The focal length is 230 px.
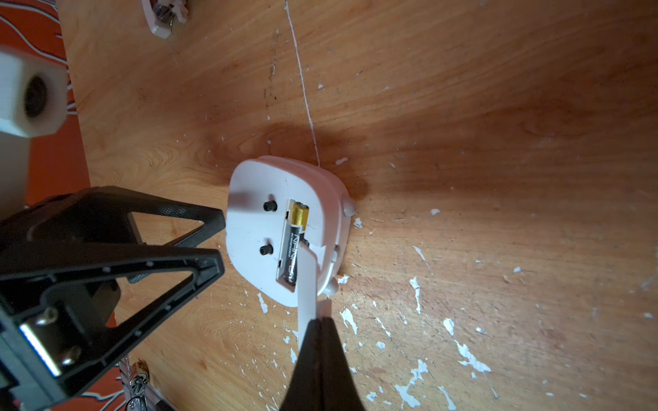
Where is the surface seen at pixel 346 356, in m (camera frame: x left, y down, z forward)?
(-0.020, 0.118, 0.188)

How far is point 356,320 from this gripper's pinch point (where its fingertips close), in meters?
0.09

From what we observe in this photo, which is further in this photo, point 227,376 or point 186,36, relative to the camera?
point 227,376

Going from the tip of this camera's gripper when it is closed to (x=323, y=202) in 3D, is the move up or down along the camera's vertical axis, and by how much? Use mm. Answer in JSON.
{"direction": "up", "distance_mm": 50}

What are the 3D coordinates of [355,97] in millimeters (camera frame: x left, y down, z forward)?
(-23, -65, 157)

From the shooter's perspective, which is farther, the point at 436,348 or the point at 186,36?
the point at 186,36

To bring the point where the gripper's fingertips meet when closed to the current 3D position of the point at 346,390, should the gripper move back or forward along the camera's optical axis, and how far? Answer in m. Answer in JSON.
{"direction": "back", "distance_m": 0.034}

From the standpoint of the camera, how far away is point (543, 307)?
11.8cm

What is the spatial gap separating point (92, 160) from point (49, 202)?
46.8 cm

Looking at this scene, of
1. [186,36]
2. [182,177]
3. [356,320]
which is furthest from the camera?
[182,177]

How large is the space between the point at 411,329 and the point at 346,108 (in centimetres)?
14.8

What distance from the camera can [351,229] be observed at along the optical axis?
0.17m

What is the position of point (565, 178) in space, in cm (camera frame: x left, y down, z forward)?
(-11.4, -1.0, 10.8)

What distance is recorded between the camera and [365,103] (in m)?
0.15

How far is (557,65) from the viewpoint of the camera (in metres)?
0.10

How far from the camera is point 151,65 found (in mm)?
291

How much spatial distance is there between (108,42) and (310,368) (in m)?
0.51

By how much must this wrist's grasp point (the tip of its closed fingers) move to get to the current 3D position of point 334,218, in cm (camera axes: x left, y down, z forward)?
(-0.7, -4.1, 4.8)

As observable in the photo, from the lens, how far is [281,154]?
0.648 ft

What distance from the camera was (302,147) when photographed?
18.5 centimetres

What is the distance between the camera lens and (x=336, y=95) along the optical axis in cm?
16.4

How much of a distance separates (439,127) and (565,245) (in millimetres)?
80

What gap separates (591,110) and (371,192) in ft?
0.35

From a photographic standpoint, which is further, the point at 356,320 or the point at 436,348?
the point at 356,320

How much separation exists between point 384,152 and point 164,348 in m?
0.47

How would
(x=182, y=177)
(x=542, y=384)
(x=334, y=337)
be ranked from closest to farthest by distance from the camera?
1. (x=334, y=337)
2. (x=542, y=384)
3. (x=182, y=177)

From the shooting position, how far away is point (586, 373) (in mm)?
113
